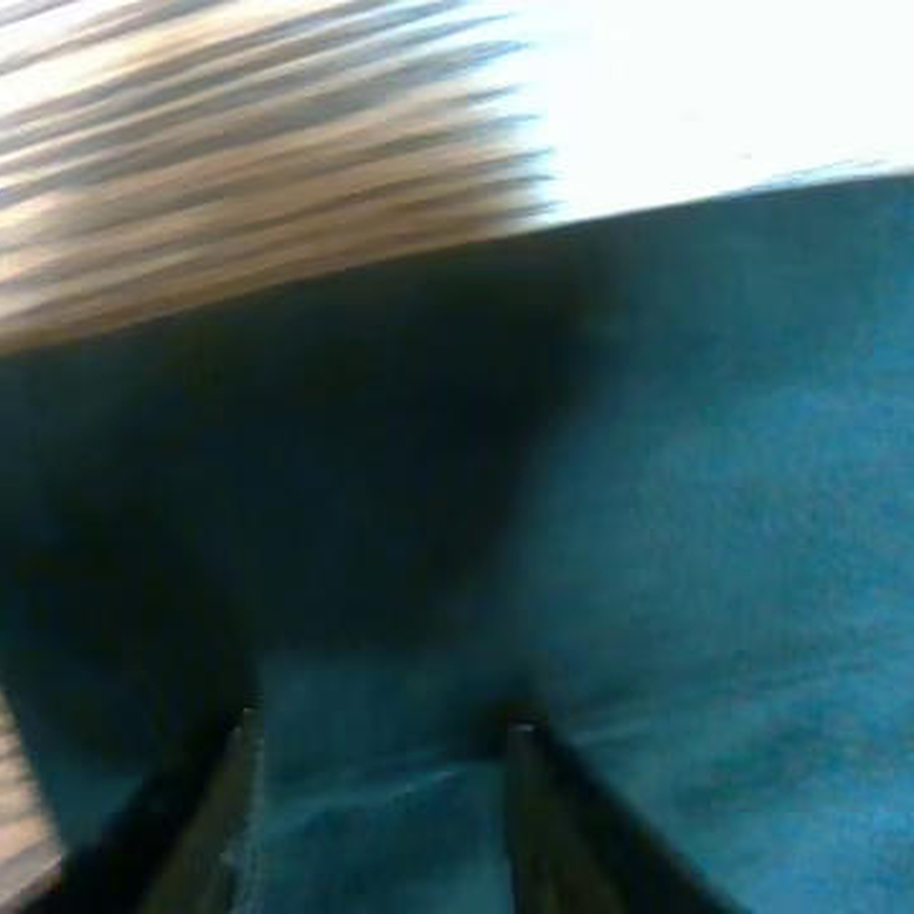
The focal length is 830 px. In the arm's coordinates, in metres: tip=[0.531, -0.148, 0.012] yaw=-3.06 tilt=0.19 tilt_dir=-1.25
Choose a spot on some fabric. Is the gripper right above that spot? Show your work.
Fabric: pixel (717, 470)
Where the gripper would land: (385, 698)
Gap right in the image ≈ 0.039 m
Gap up in the image ≈ 0.031 m
Image right, in the arm's axes = (cos(yaw), sin(yaw)) = (cos(-3.06), sin(-3.06)) = (-0.997, -0.082)
Image up, in the arm's axes = (-sin(yaw), cos(yaw)) = (0.082, -0.997)
Move = gap right × image right + gap up × image up = 0.039 × (-0.997, -0.082) + 0.031 × (0.082, -0.997) = (-0.036, -0.034) m
New position = tip + move = (0.531, -0.148) + (-0.036, -0.034) = (0.495, -0.182) m
Length of the move = √((-0.036)² + (-0.034)²) = 0.050 m
Lined up (within 0.02 m)? 0.050 ≥ 0.02, so no
